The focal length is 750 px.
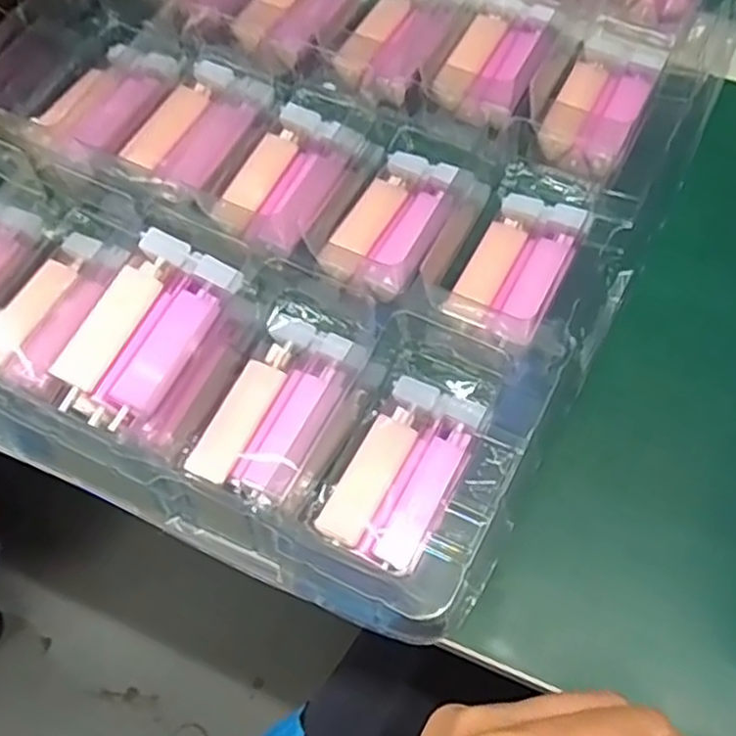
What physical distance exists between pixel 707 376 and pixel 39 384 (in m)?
0.26

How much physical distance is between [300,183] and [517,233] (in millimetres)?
97

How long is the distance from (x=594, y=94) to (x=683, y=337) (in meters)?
0.12

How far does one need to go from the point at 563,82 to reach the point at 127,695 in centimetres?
96.4

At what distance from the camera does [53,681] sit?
1033mm

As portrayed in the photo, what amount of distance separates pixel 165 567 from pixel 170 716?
197 mm

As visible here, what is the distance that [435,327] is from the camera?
0.29 meters

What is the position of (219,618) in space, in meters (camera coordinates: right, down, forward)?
(-0.185, 0.324, 0.970)

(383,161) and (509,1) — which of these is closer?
(383,161)

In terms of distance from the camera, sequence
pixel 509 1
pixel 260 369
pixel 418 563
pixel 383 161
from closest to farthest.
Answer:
pixel 418 563 → pixel 260 369 → pixel 383 161 → pixel 509 1

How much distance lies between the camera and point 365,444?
0.897 feet

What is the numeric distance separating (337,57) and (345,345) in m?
0.15

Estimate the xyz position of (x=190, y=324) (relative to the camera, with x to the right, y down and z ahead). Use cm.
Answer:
(-6.5, -1.5, 29.3)

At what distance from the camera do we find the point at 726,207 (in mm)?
326

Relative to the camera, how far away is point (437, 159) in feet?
1.09

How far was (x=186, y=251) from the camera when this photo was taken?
29.9 cm

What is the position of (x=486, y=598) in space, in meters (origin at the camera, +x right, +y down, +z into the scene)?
(0.043, 0.083, 0.259)

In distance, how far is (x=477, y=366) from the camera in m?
0.28

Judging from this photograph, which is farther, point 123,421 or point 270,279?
point 270,279

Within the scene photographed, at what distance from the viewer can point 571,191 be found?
1.033 feet

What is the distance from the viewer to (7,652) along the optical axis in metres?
1.06

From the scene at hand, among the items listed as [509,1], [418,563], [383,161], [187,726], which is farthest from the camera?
[187,726]

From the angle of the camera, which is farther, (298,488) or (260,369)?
(260,369)
